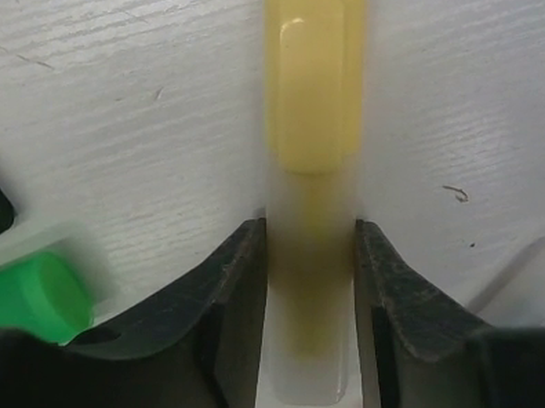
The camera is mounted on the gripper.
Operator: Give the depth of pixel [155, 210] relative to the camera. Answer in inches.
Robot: approximately 6.0 in
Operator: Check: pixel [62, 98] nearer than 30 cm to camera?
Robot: yes
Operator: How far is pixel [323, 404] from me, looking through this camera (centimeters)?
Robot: approximately 16.9 cm
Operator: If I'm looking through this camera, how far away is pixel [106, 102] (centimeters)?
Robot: approximately 14.2 cm
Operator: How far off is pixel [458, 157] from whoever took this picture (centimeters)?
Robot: approximately 13.9 cm
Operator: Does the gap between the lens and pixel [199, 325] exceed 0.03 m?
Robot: yes
